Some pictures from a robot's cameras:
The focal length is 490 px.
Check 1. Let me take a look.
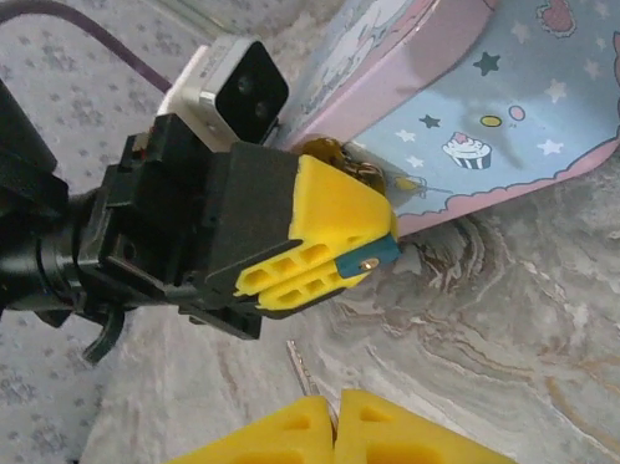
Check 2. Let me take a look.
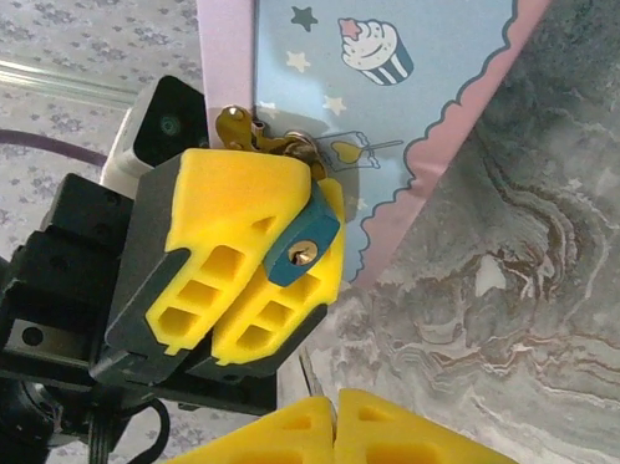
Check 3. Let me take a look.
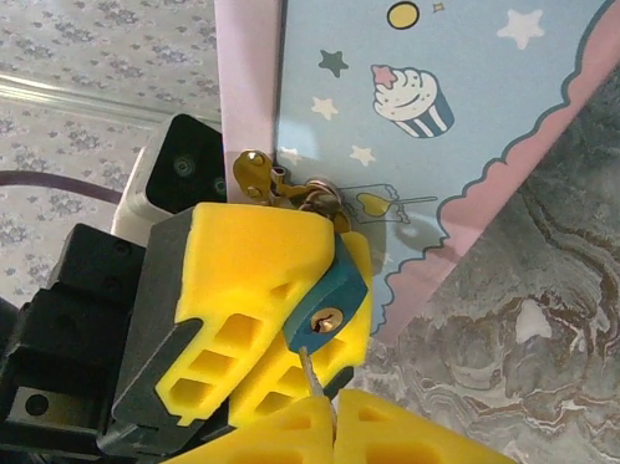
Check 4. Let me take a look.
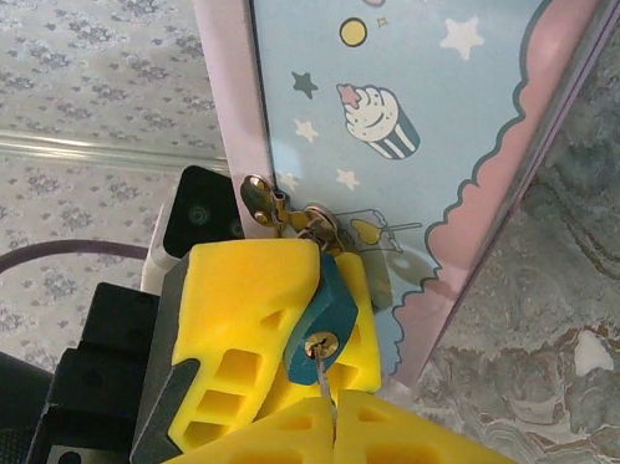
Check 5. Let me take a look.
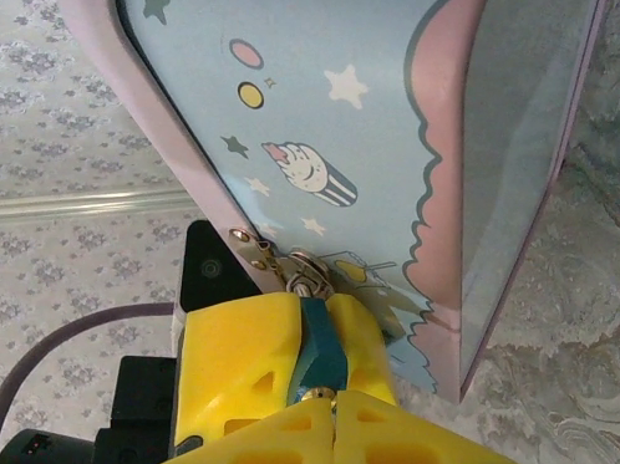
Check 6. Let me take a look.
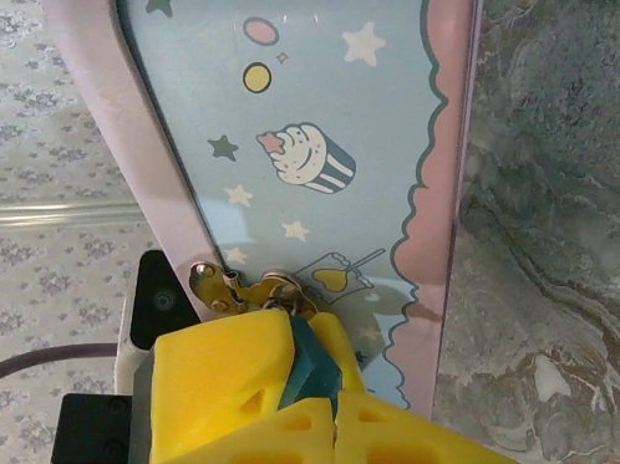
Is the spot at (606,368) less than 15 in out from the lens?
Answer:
yes
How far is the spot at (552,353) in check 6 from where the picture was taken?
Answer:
About 7.2 in.
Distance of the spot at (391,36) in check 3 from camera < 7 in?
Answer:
yes
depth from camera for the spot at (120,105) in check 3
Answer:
Estimated at 31.6 in.
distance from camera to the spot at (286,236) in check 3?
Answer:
The camera is 4.2 in from the spot at (286,236) in check 3.
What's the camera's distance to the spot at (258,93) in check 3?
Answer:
4.4 in.
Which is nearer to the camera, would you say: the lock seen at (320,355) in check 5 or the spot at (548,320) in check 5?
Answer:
The lock seen at (320,355) in check 5, by the look of it.
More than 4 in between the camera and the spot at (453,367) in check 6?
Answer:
yes
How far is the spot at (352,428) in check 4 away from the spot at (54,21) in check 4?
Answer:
Looks like 26.4 in.
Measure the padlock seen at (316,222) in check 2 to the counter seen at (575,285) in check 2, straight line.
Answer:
The distance is about 3.9 in.
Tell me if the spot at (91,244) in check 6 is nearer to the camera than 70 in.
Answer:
yes
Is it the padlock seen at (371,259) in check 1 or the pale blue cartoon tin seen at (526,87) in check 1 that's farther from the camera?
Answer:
The padlock, I'd say.
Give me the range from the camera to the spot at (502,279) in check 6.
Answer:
Roughly 8.5 in from the viewpoint.
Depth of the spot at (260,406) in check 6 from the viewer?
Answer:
That's 4.0 in.
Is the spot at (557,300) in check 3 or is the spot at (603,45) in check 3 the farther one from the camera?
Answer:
Farther: the spot at (557,300) in check 3
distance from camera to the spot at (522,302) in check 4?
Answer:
I'd estimate 9.4 in.
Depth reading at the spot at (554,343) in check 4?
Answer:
Its depth is about 8.3 in.
